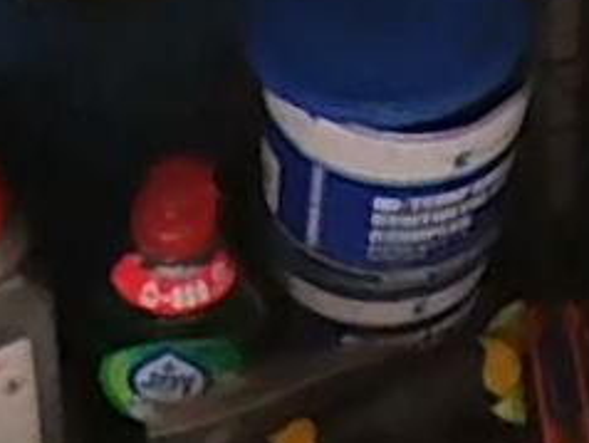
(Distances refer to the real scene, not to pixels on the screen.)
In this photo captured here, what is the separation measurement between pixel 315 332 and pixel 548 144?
0.127 metres

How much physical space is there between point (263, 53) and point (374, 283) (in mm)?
104

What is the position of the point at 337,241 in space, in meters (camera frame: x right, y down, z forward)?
(0.016, 0.007, 0.562)

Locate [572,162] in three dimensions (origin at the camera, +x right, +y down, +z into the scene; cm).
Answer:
(11.8, -2.5, 62.7)

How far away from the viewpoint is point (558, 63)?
23.54 inches

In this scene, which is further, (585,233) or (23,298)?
(585,233)

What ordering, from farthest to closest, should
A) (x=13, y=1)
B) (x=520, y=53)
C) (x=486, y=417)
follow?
(x=486, y=417)
(x=520, y=53)
(x=13, y=1)

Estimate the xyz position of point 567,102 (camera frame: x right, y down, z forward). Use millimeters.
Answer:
(113, -49, 609)

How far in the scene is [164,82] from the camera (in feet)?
1.785

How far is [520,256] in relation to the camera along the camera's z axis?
0.645 m

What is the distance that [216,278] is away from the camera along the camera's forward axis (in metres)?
0.547

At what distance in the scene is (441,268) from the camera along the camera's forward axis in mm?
576

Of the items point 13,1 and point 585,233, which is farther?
point 585,233

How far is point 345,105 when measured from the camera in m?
0.512

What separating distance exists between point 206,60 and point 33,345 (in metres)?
0.123

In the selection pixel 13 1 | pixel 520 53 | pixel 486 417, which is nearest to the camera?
pixel 13 1

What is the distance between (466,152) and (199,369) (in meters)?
0.139

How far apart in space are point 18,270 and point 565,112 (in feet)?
0.793

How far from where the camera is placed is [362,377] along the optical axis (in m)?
0.621

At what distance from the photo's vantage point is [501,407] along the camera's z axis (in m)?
0.626

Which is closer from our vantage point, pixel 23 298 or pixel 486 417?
pixel 23 298

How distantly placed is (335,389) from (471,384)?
0.060 metres

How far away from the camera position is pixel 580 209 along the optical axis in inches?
25.14
